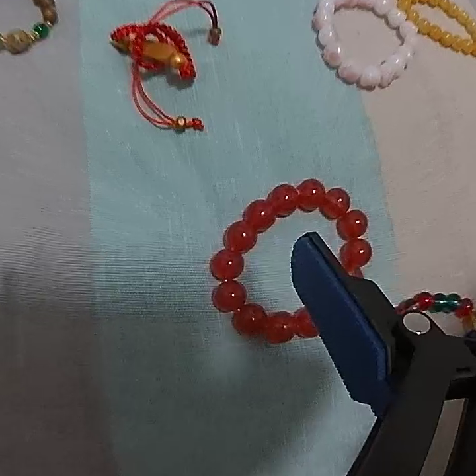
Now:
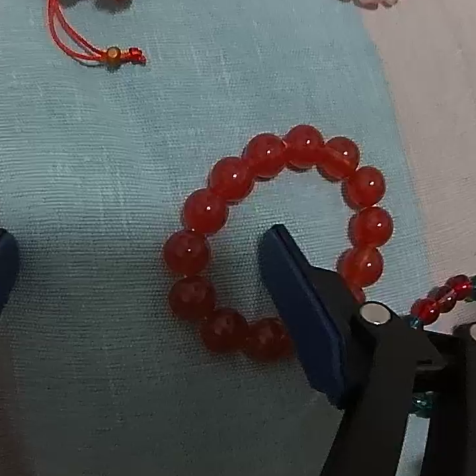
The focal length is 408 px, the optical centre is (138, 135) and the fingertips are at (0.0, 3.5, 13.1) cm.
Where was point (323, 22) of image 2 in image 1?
[331, 101]
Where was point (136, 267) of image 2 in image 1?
[191, 274]
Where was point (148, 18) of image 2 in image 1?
[205, 94]
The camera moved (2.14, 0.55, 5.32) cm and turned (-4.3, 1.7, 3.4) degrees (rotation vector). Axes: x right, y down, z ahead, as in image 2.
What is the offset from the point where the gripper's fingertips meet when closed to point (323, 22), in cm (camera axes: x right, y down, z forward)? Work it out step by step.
In image 1: (331, 101)
Lens distortion: too large to triangulate
Depth by eye ≈ 14.1 cm
Right of the camera ≈ 7.1 cm
Down from the camera ≈ -4.3 cm
From the fingertips = (right, down, depth) − fingertips = (7.1, -4.3, 14.1) − (0.0, 3.5, 13.1) = (7.1, -7.8, 1.0) cm
Would closing now pinch that exact spot? no
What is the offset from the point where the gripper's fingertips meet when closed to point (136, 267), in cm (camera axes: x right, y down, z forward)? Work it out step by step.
In image 1: (191, 274)
Lens distortion: too large to triangulate
Depth by eye ≈ 11.3 cm
Right of the camera ≈ 0.0 cm
Down from the camera ≈ 3.8 cm
From the fingertips = (right, down, depth) − fingertips = (0.0, 3.8, 11.3) − (0.0, 3.5, 13.1) = (0.0, 0.3, -1.8) cm
Would closing now pinch that exact spot? yes
